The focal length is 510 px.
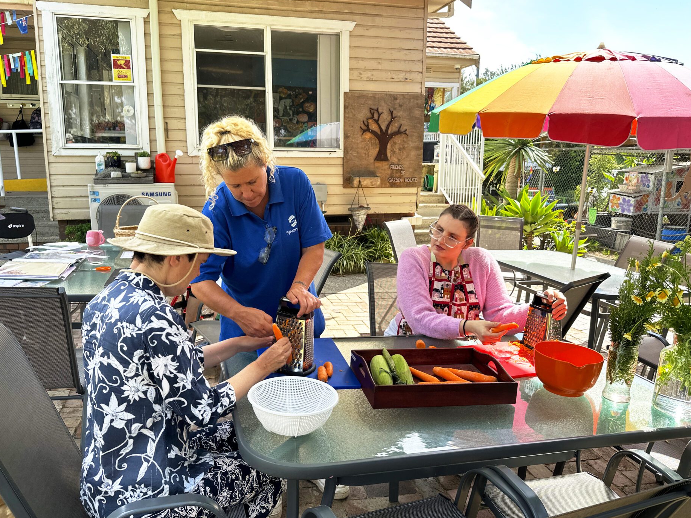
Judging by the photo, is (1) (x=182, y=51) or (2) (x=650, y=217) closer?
(1) (x=182, y=51)

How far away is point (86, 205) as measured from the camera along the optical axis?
720 centimetres

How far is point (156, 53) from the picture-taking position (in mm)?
7011

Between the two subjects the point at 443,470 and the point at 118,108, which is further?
the point at 118,108

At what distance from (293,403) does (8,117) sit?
10881 mm

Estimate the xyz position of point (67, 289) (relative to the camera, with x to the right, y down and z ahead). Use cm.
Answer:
(-176, 20, 322)

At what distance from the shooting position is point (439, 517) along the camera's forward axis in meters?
1.84

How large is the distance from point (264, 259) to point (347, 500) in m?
1.37

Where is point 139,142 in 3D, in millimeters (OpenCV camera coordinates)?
(-2946, -1666, 7252)

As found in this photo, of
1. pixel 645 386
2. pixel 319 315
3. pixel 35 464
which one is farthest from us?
pixel 319 315

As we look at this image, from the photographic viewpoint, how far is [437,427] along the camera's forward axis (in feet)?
5.50

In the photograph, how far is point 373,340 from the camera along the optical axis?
2416 millimetres

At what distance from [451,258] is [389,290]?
0.98 metres

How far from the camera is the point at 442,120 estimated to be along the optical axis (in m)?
3.77

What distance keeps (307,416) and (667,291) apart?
1.34 meters

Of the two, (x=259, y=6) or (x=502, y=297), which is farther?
(x=259, y=6)

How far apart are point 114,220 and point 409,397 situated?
4.16 m

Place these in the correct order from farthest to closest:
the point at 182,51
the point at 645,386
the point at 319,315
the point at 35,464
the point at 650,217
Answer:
the point at 650,217
the point at 182,51
the point at 319,315
the point at 645,386
the point at 35,464

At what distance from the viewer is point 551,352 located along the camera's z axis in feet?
6.65

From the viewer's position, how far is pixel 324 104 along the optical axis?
8217 millimetres

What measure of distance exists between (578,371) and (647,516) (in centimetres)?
64

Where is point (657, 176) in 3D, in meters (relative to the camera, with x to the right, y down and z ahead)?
(6.80, -1.80, 10.92)

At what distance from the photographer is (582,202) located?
166 inches
